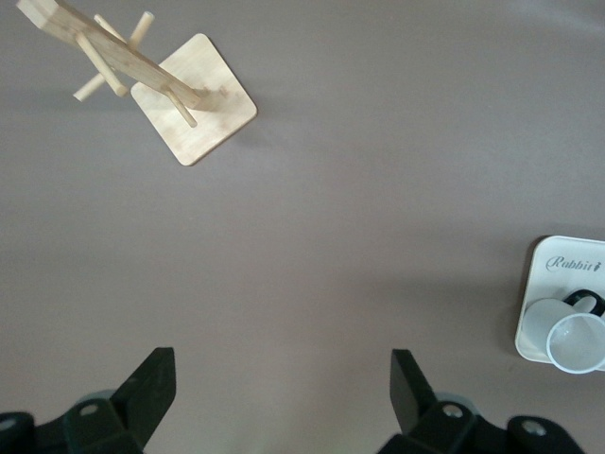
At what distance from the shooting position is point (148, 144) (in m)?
0.64

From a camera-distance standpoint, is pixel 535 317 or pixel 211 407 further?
pixel 211 407

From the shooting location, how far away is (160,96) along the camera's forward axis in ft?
2.04

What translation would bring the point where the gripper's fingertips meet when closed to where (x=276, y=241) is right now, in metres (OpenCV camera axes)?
(-0.041, -0.044, 0.480)

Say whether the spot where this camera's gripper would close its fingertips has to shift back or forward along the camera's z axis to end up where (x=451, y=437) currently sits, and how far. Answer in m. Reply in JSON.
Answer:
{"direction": "back", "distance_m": 0.071}

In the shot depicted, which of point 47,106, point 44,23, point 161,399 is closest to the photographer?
point 161,399

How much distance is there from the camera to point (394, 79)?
23.50 inches

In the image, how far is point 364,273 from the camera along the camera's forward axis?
64.0 cm

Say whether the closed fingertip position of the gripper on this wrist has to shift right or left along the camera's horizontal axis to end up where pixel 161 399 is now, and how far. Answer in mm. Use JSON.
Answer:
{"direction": "left", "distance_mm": 44}

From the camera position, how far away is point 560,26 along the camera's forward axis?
56.8cm

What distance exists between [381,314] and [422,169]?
0.852ft

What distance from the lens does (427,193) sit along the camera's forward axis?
616 millimetres

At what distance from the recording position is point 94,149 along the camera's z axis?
2.118ft

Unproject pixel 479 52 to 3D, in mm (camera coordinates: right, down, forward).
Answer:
(279, -286, 582)

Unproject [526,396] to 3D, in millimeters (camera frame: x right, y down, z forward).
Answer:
(394, 296, 649)

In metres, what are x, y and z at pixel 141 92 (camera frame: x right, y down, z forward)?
(-0.281, -0.237, 0.622)

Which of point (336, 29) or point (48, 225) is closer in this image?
point (336, 29)

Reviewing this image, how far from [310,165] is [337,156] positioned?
0.154 feet

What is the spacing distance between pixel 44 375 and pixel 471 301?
2.674 ft

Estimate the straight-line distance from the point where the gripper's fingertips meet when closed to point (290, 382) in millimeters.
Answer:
556

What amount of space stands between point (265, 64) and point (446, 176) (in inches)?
14.00

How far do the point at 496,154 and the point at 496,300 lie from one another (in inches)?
9.77

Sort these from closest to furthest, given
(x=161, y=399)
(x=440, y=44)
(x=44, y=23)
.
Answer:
(x=161, y=399), (x=44, y=23), (x=440, y=44)

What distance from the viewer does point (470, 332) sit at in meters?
0.64

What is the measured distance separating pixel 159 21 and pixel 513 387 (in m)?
0.88

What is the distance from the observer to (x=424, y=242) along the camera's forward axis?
2.056 feet

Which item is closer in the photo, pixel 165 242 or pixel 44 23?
pixel 44 23
